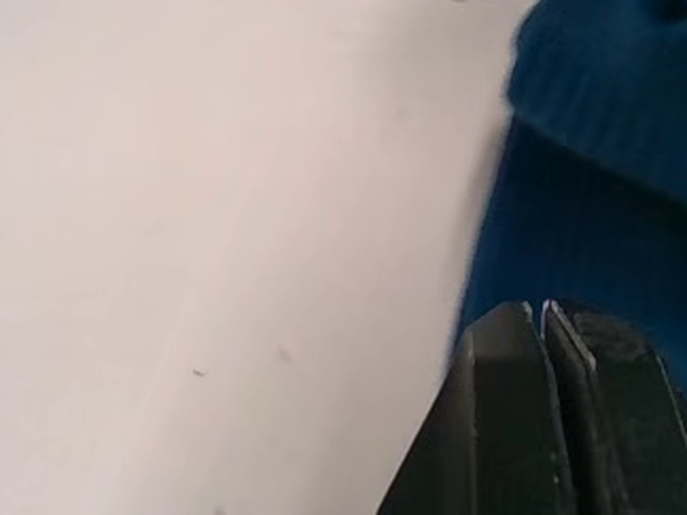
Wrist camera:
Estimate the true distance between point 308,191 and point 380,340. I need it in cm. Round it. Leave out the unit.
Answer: 4
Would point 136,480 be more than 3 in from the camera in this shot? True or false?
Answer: true
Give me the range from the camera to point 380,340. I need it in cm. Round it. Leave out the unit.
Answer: 17
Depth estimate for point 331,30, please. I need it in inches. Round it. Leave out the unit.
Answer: 9
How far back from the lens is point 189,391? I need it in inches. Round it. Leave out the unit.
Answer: 7
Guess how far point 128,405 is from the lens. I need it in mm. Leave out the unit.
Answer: 172
